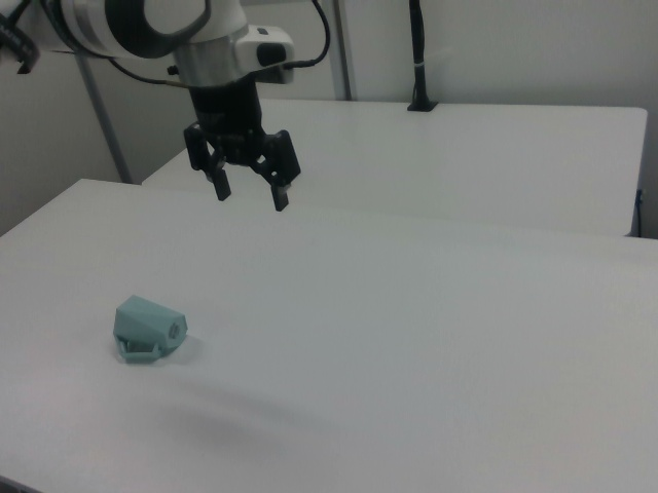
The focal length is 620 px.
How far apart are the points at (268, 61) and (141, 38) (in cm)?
15.7
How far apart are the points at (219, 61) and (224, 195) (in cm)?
20.7
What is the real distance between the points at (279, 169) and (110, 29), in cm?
24.4
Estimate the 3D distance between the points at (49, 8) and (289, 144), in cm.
27.6
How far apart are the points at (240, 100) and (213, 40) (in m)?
0.07
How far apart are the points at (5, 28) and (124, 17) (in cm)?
12.0
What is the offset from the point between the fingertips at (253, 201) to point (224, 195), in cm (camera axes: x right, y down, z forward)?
-3.9, -0.9, 1.5
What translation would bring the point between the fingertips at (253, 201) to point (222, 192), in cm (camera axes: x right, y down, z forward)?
-4.1, -1.3, 1.0
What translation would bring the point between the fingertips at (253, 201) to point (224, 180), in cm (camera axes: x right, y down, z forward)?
-3.8, -2.9, 1.0
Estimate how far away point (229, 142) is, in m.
0.74
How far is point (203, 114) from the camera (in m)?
0.70
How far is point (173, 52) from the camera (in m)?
0.66
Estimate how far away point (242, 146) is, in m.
0.73
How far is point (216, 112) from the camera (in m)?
0.69
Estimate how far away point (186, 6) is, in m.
0.57
